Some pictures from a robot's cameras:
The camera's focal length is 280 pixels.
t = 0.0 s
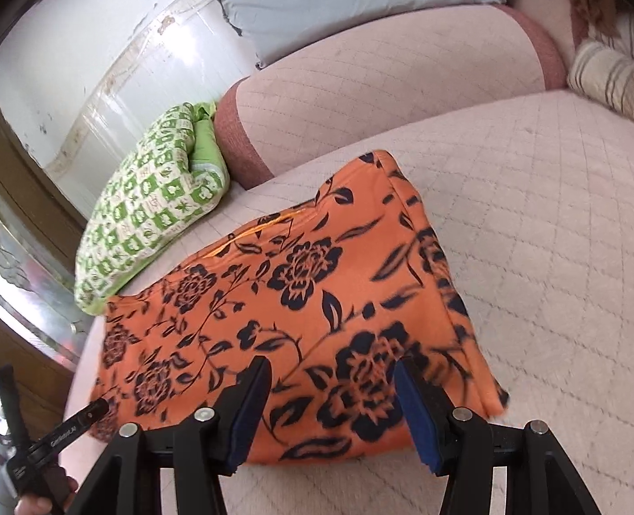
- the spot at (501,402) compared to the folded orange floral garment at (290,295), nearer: spot at (501,402)
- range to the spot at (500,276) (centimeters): 15.9
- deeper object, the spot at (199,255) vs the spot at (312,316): spot at (199,255)
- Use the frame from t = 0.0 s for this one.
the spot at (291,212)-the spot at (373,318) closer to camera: spot at (373,318)
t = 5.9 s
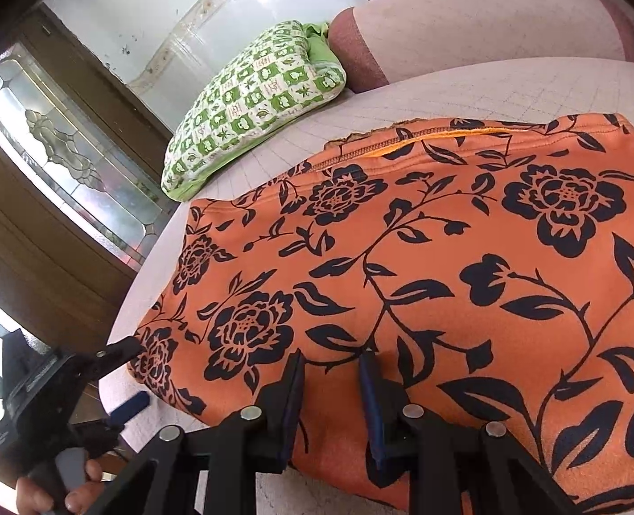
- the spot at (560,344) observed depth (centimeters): 7.1
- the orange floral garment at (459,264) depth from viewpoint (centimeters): 12.1
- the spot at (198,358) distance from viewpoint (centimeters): 17.9
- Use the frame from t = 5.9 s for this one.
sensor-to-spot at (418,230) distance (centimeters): 15.1
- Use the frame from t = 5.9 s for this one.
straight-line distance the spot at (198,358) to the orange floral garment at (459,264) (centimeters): 18.1
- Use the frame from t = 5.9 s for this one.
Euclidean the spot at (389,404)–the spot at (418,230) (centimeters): 10.3
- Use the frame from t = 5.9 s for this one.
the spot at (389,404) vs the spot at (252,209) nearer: spot at (389,404)
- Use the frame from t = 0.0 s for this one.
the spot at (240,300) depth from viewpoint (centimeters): 23.9
